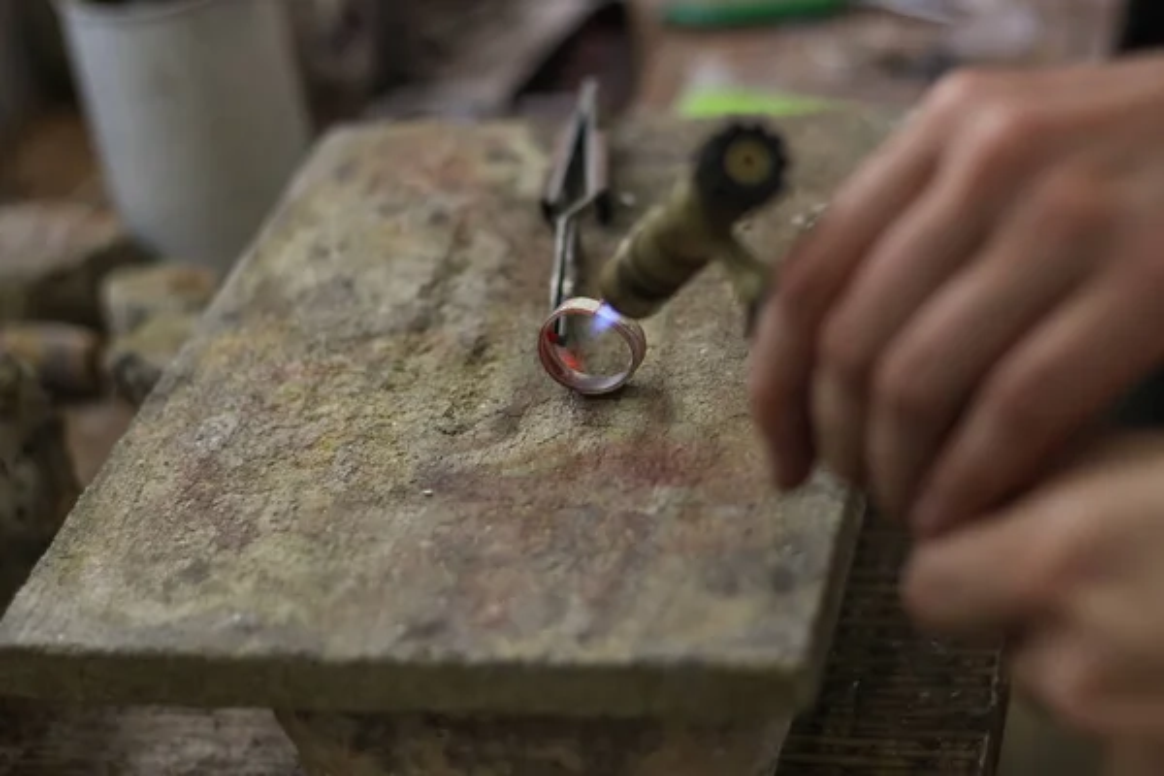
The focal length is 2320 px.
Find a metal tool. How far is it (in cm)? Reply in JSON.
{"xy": [575, 194], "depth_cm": 56.1}
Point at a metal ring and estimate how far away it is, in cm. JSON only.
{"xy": [577, 375], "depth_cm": 48.0}
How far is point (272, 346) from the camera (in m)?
0.516
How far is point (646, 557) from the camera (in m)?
0.437
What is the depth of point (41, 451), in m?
0.572
